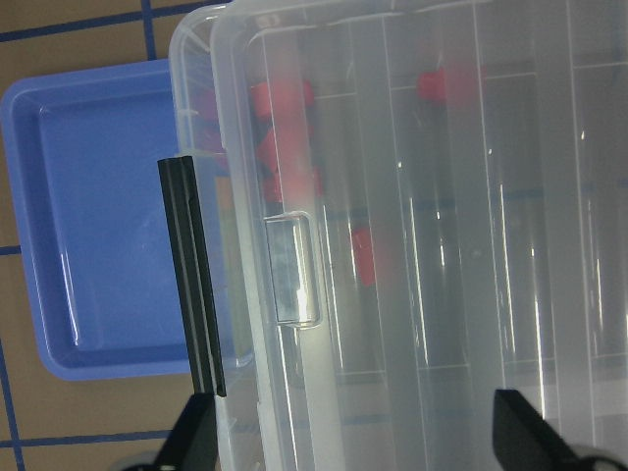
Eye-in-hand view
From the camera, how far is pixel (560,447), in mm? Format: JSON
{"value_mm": 110}
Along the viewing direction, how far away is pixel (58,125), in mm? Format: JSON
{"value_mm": 503}
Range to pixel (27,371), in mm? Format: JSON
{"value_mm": 535}
